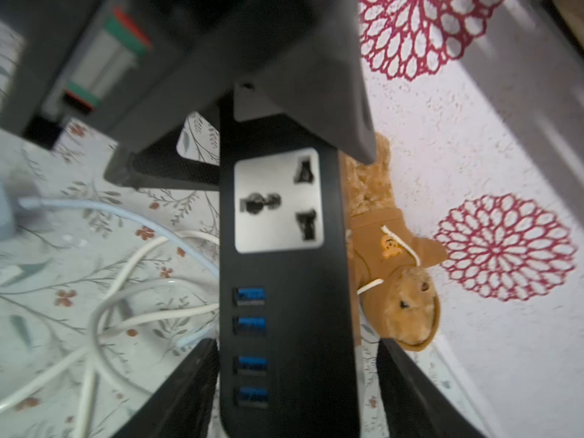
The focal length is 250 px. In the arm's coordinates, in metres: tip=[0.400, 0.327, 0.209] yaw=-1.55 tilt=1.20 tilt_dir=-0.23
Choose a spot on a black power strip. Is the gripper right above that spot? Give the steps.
Black power strip: pixel (283, 265)
Spot straight below the gripper: (299, 354)
Offset right in the image ≈ -0.019 m
Offset up in the image ≈ 0.022 m
Image right, in the arm's axes = (cos(yaw), sin(yaw)) = (cos(-1.55), sin(-1.55)) = (0.021, -1.000)
Image up, in the arm's axes = (-sin(yaw), cos(yaw)) = (1.000, 0.021)
Move = offset right · image right + offset up · image up = -0.019 · (0.021, -1.000) + 0.022 · (1.000, 0.021) = (0.022, 0.019) m
Goal = tip + move = (0.400, 0.327) + (0.022, 0.019) = (0.422, 0.346) m
Distance to move = √(0.022² + 0.019²) = 0.029 m
Lined up (within 0.02 m)? 0.029 ≥ 0.02, so no
